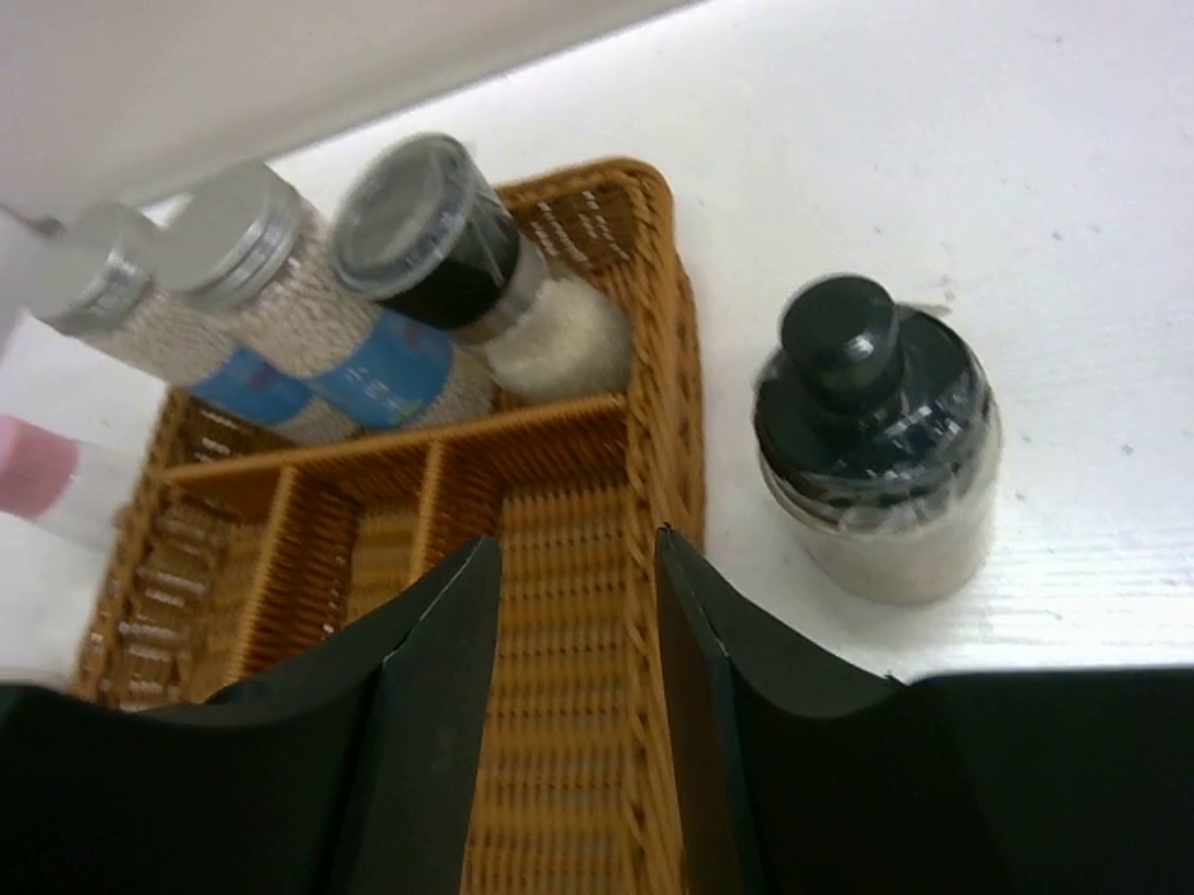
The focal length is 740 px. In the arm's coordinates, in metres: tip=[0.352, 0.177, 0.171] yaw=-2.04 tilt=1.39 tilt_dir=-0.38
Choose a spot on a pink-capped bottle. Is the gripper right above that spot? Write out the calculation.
Pink-capped bottle: at (68, 485)
Where the gripper would land: (762, 684)
Error right in the picture ≈ -0.332 m
Error up in the picture ≈ 0.114 m
Picture right, in the arm's axes = (cos(yaw), sin(yaw)) = (cos(-2.04), sin(-2.04)) = (-0.452, -0.892)
Picture up, in the arm's axes = (-sin(yaw), cos(yaw)) = (0.892, -0.452)
Move = error right · picture right + error up · picture up = -0.332 · (-0.452, -0.892) + 0.114 · (0.892, -0.452) = (0.252, 0.245) m
Target = tip + move = (0.352, 0.177) + (0.252, 0.245) = (0.604, 0.422) m
Length of the move = √(0.252² + 0.245²) = 0.351 m
Lined up (within 0.02 m)? 0.351 ≥ 0.02, so no
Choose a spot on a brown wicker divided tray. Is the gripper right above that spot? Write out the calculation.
Brown wicker divided tray: at (566, 793)
Where the gripper would land: (762, 684)
Error right in the picture ≈ -0.076 m
Error up in the picture ≈ -0.035 m
Picture right, in the arm's axes = (cos(yaw), sin(yaw)) = (cos(-2.04), sin(-2.04)) = (-0.452, -0.892)
Picture up, in the arm's axes = (-sin(yaw), cos(yaw)) = (0.892, -0.452)
Move = error right · picture right + error up · picture up = -0.076 · (-0.452, -0.892) + (-0.035) · (0.892, -0.452) = (0.003, 0.084) m
Target = tip + move = (0.352, 0.177) + (0.003, 0.084) = (0.355, 0.261) m
Length of the move = √(0.003² + 0.084²) = 0.084 m
Lined up (within 0.02 m)? 0.084 ≥ 0.02, so no
